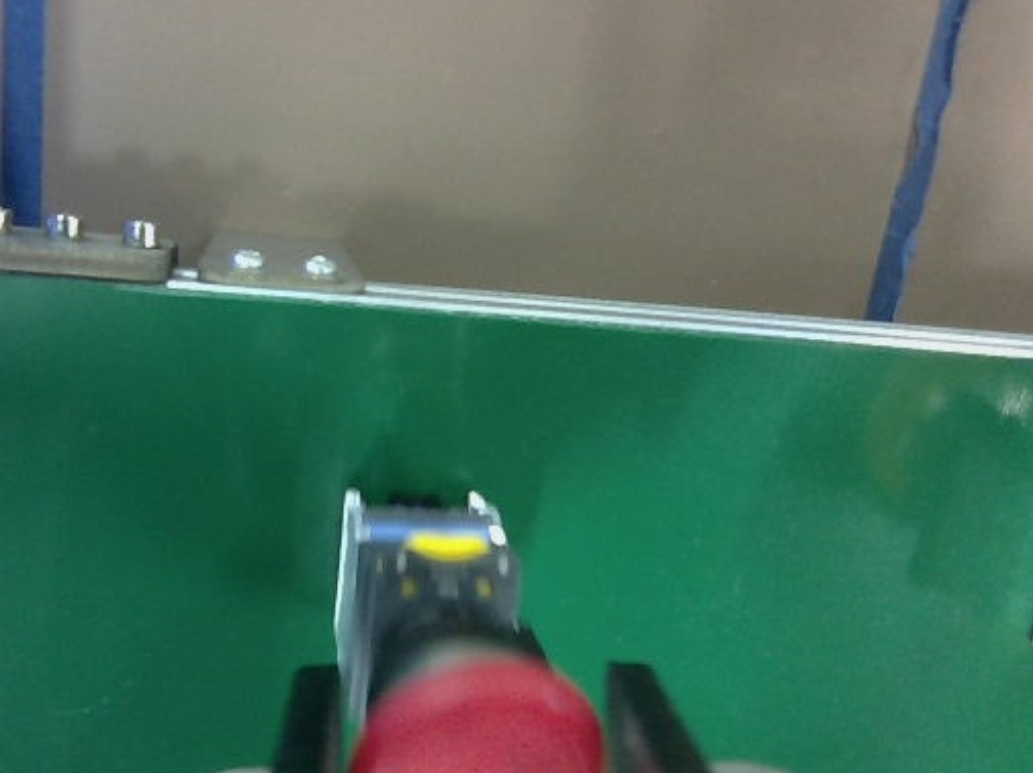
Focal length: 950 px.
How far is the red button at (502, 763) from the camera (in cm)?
14.7
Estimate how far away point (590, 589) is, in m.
0.214
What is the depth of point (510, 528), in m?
0.208
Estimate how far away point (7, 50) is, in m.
0.235
